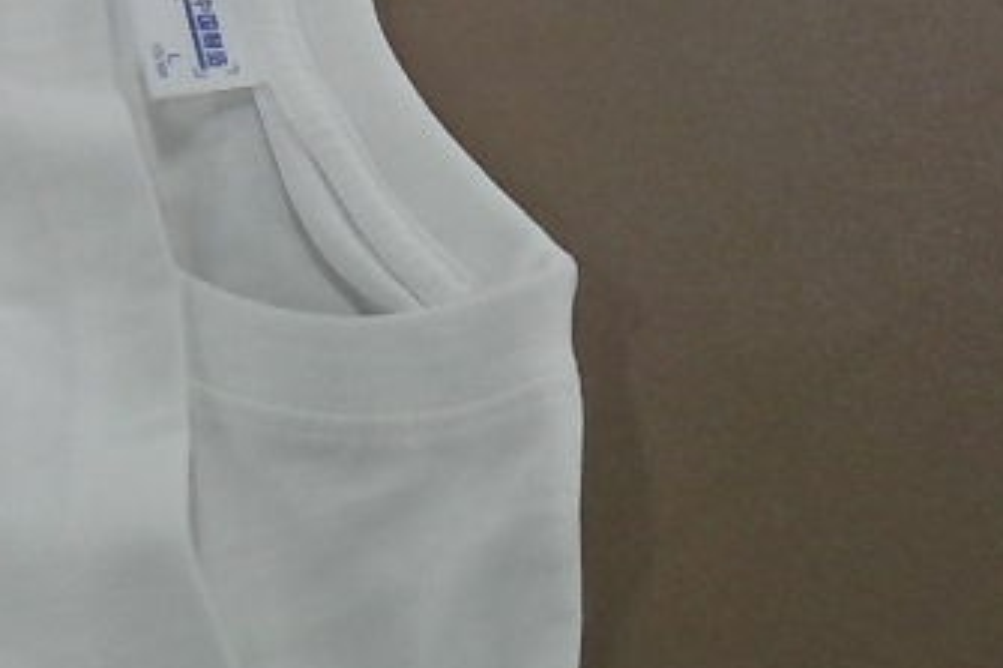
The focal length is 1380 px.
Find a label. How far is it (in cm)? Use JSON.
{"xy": [181, 13], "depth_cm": 30.8}
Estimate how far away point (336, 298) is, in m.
0.281
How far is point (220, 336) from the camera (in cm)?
28.2
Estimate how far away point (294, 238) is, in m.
0.287
